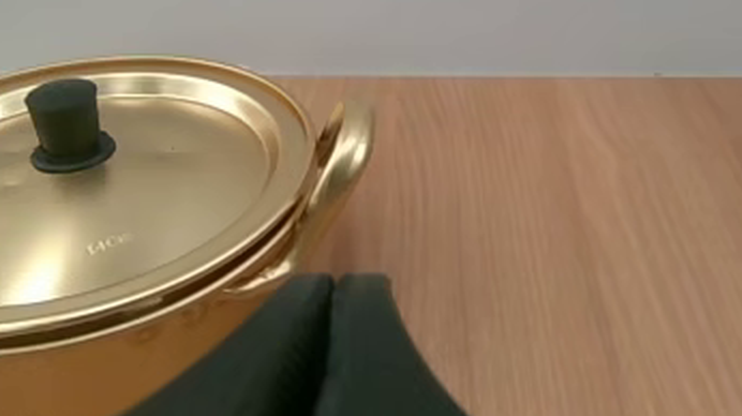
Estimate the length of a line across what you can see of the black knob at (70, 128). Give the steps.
Actual span ≈ 3.0 cm
Endpoints: (64, 81), (76, 170)
Span in pixels = sqrt((76 - 64)^2 + (170 - 81)^2) = 90 px
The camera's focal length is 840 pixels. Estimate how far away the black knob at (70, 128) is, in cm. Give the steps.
Depth = focal length * actual span / span in pixels = 840 * 3.0 / 90 = 28.0 cm
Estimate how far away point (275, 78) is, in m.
0.510
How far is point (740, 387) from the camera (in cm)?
29.3
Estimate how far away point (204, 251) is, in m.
0.239
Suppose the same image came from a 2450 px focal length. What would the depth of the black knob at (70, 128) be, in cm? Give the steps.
Depth = focal length * actual span / span in pixels = 2450 * 3.0 / 90 = 81.7 cm
